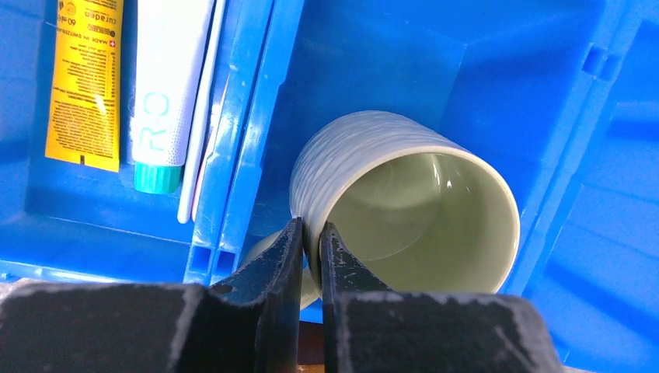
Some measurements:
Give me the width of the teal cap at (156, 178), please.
~1.8 centimetres
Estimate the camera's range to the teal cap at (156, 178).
~21.2 centimetres
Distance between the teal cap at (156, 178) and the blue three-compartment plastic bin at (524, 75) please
~23.0 centimetres
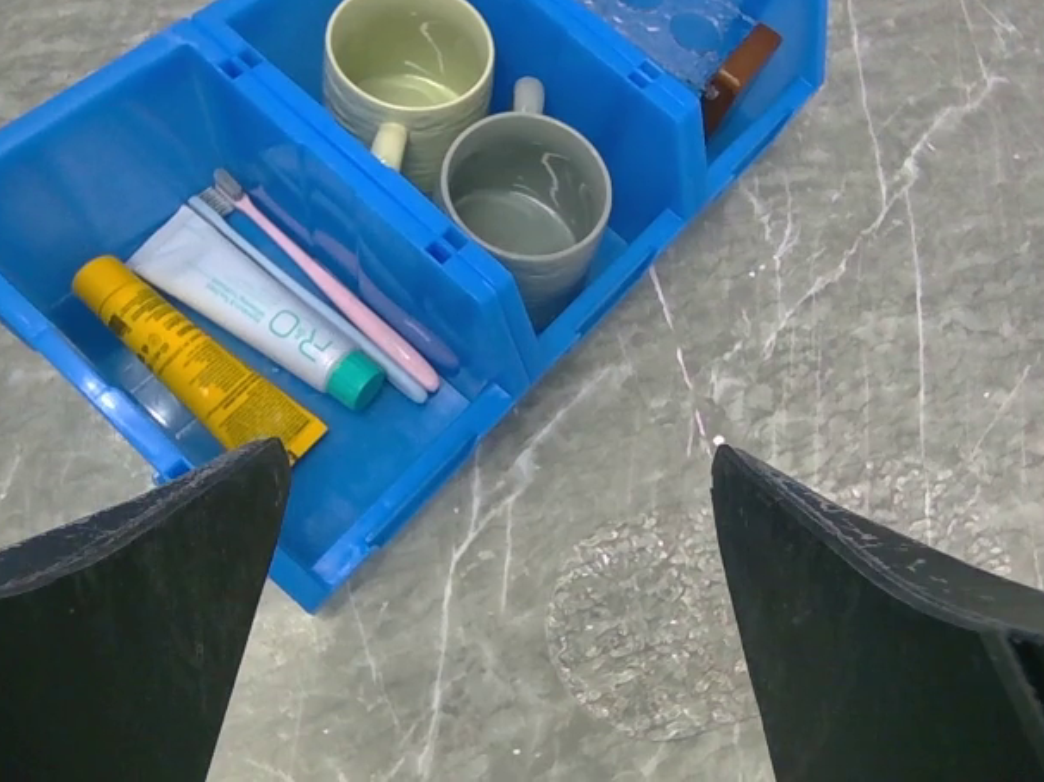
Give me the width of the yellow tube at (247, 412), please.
~3.3 centimetres
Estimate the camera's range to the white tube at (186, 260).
~41.3 centimetres
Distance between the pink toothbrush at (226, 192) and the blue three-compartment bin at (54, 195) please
~10.1 centimetres
